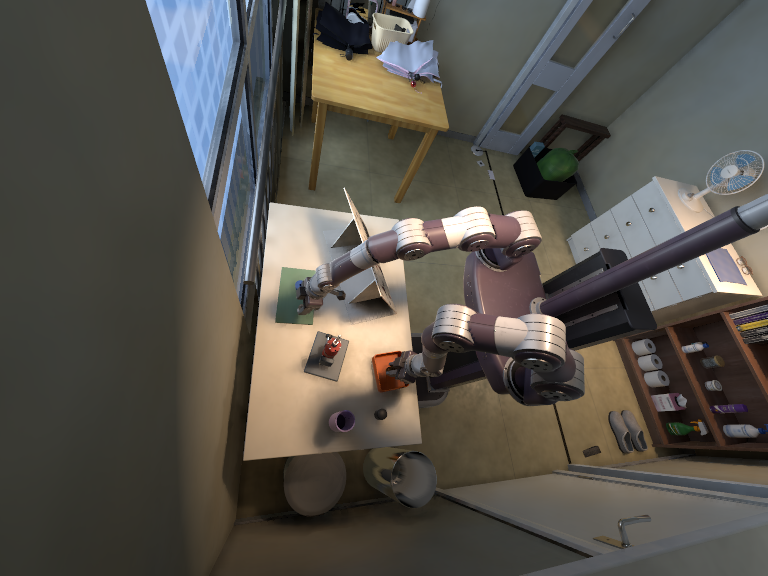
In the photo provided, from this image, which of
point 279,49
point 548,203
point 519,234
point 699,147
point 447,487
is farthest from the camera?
point 548,203

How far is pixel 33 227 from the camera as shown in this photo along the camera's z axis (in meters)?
0.209

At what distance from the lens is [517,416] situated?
6.650 ft

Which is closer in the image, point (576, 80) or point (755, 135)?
point (755, 135)

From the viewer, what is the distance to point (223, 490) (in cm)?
103.1

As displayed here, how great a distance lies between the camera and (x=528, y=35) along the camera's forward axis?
2.260m

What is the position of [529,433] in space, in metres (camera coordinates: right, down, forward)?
(0.944, 0.944, 2.003)

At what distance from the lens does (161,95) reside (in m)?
0.389

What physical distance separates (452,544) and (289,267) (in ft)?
3.546

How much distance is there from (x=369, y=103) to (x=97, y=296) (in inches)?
69.37

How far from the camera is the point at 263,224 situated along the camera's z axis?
1308 millimetres

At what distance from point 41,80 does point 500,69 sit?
300.8cm

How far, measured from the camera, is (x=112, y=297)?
309mm

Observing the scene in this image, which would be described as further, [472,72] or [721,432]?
[472,72]

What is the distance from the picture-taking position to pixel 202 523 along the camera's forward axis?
759 millimetres

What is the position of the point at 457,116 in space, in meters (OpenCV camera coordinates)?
(0.674, -1.572, 2.828)

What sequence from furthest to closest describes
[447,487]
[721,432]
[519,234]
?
[721,432] > [447,487] > [519,234]

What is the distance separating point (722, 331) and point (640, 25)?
2265mm

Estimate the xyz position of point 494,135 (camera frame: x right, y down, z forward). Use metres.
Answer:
(1.063, -1.467, 2.968)

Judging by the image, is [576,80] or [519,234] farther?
[576,80]

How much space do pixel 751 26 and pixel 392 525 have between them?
3777 millimetres

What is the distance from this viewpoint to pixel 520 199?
2958 mm

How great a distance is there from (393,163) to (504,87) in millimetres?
1127
